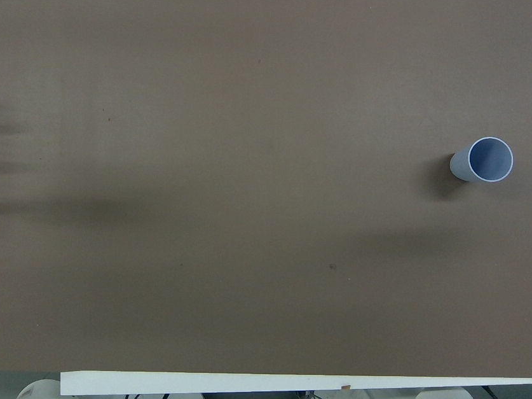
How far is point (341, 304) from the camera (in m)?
0.832
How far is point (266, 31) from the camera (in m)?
0.877
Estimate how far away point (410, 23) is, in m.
0.881
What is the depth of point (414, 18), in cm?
88.1
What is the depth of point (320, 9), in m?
0.881
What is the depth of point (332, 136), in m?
0.854
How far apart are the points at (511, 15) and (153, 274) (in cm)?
88.7
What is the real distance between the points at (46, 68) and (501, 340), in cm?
103.2
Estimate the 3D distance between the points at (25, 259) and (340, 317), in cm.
61.3
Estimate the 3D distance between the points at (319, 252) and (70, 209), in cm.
49.0
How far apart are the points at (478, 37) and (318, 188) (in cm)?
45.0
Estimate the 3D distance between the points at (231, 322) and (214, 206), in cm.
22.3
